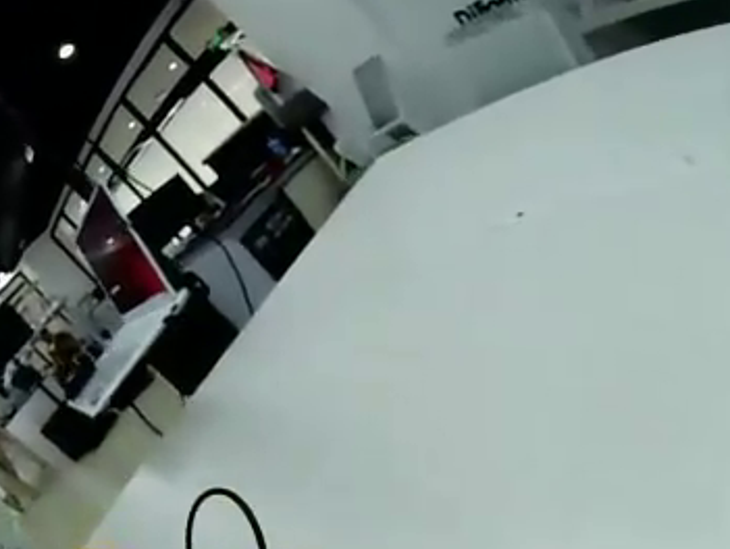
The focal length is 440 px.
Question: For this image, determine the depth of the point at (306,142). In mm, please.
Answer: 2531 mm

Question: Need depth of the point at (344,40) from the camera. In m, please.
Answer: 2.110 m

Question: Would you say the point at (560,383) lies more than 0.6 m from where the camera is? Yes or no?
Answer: no

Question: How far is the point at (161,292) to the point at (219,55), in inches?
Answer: 120.7 in

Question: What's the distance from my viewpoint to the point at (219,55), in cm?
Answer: 305.7 cm

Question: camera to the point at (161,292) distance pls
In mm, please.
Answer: 682 mm

